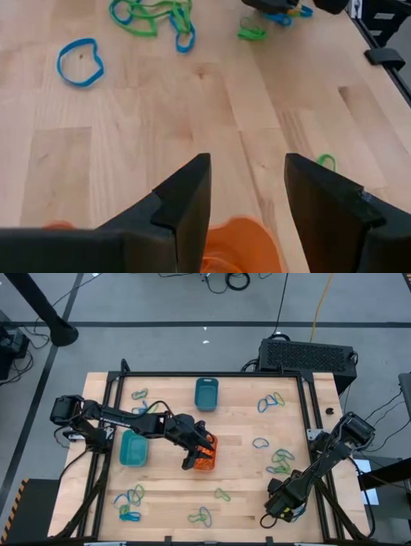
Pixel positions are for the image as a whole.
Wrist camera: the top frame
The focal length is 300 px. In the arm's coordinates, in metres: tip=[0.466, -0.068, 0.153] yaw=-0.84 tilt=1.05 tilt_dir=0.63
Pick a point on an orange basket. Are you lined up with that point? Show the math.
Orange basket: at (234, 251)
Going straight down, the gripper lands at: (200, 271)
Error right in the image ~ 0.022 m
Error up in the image ~ 0.010 m
Image right, in the arm's axes = (cos(yaw), sin(yaw)) = (cos(-0.84), sin(-0.84)) = (0.667, -0.745)
Image up, in the arm's axes = (-sin(yaw), cos(yaw)) = (0.745, 0.667)
Move = error right * image right + error up * image up = 0.022 * (0.667, -0.745) + 0.010 * (0.745, 0.667) = (0.022, -0.010) m
Target = tip + move = (0.466, -0.068) + (0.022, -0.010) = (0.488, -0.078) m
Length of the move = sqrt(0.022**2 + (-0.010)**2) = 0.024 m
Lined up (within 0.02 m)? 0.024 >= 0.02, so no
